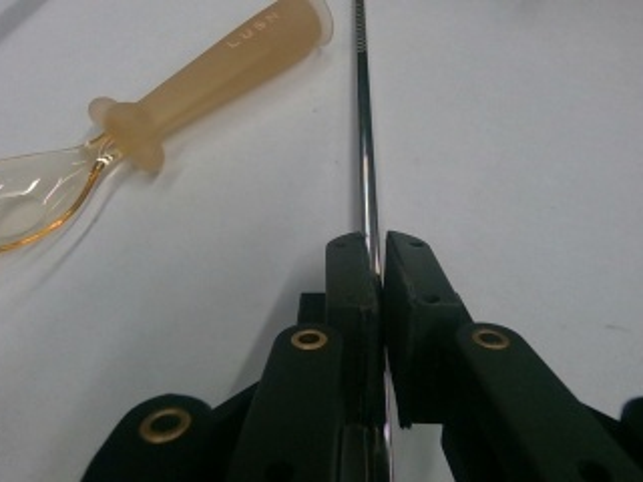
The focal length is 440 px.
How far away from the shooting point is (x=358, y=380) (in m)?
0.079

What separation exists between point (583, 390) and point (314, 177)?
3.53 inches

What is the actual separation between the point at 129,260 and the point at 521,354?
3.73 inches

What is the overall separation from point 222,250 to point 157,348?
0.095 ft

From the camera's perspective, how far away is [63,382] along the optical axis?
0.328ft

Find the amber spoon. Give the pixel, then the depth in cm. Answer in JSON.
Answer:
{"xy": [111, 141], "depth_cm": 11.9}

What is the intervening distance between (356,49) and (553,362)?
119 millimetres

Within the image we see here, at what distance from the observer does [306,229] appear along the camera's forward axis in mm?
121

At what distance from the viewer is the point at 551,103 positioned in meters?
0.148

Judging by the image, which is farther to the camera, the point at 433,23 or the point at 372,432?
the point at 433,23

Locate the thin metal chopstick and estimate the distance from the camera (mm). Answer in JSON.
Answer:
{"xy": [366, 131], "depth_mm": 137}

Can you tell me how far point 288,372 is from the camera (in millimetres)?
62

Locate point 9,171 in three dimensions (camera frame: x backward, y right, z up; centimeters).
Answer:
(-12.4, -8.8, 1.9)

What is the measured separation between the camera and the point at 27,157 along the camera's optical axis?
0.415 feet

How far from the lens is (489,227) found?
4.88 inches

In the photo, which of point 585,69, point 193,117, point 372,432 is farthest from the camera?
point 585,69

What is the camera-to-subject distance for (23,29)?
0.494 feet

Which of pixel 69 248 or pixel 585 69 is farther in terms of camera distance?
pixel 585 69

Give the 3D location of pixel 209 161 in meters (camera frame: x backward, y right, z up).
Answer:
(-0.130, -0.033, 0.023)
